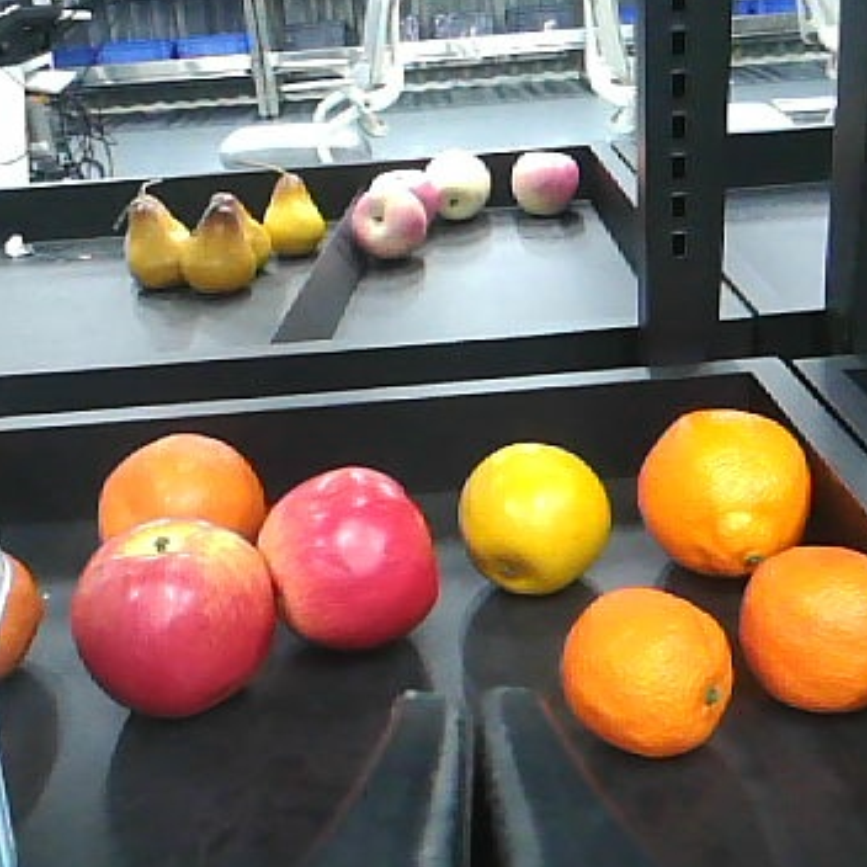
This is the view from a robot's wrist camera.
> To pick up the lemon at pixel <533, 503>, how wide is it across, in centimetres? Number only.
8
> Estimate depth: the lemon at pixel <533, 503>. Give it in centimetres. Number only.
66
